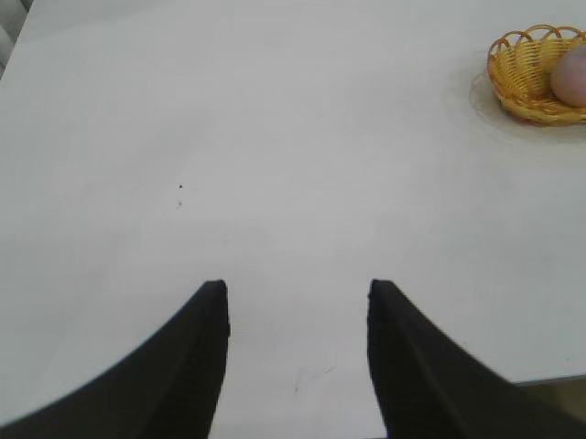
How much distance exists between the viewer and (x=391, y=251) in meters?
0.382

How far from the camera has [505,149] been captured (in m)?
0.444

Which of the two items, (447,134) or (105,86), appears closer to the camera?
(447,134)

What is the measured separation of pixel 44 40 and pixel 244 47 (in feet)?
0.787

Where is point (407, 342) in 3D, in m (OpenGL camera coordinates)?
(0.021, -0.026, -0.090)

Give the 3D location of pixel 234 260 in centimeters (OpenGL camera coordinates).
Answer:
(-5.2, -4.3, -38.6)

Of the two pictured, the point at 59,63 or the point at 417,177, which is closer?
the point at 417,177

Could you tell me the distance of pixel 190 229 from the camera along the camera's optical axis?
0.408 meters

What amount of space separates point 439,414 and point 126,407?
4.5 cm

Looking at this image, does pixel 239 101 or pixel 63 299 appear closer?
pixel 63 299

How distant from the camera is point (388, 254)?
38.1 cm

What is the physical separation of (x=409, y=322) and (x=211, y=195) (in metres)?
0.348

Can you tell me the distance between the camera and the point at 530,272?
1.198ft

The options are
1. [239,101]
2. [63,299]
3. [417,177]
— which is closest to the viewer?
[63,299]

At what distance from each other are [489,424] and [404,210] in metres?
0.351

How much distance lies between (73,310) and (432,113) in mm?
372

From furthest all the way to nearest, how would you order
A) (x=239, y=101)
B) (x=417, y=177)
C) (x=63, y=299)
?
(x=239, y=101)
(x=417, y=177)
(x=63, y=299)

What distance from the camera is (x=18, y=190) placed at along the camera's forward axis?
438mm

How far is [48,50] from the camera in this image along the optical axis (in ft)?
1.835

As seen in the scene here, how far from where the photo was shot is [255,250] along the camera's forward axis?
39.1cm

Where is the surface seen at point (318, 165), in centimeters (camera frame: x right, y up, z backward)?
(1.8, 3.9, -44.4)

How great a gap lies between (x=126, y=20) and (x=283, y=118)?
265mm

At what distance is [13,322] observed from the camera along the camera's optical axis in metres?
0.363
